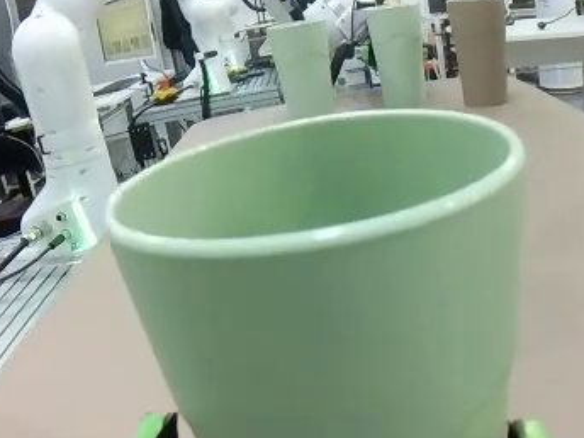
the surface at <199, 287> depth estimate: 3.3 inches
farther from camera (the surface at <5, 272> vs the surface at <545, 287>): the surface at <5, 272>
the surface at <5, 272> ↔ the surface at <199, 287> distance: 39.7 inches
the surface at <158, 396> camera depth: 13.1 inches
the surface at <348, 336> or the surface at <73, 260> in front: the surface at <348, 336>
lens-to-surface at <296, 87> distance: 34.1 inches
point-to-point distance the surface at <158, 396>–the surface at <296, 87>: 24.1 inches
